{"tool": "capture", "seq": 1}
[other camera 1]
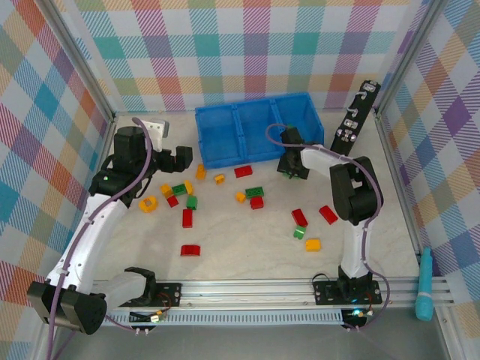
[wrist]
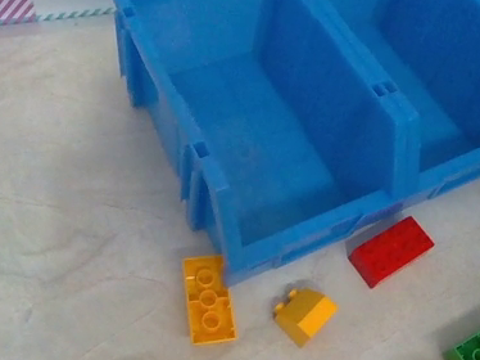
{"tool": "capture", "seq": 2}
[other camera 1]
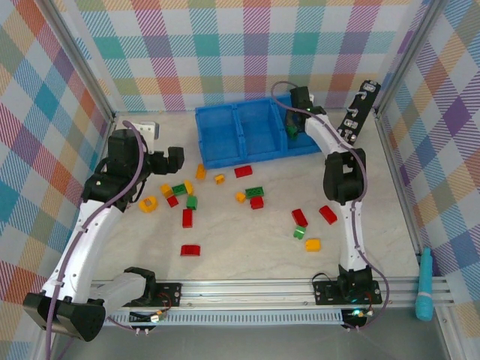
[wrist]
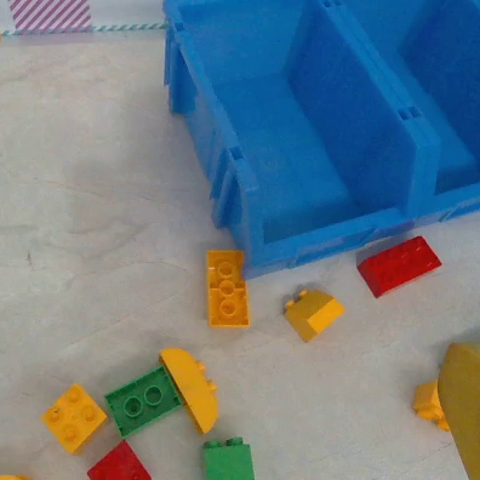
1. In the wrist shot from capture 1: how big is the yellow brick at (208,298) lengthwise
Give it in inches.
2.5 inches
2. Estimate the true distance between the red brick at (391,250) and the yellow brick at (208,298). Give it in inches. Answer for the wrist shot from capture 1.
6.0 inches
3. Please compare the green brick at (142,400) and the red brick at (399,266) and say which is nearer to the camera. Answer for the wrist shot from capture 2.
The green brick
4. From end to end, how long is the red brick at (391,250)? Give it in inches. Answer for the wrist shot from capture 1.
2.6 inches
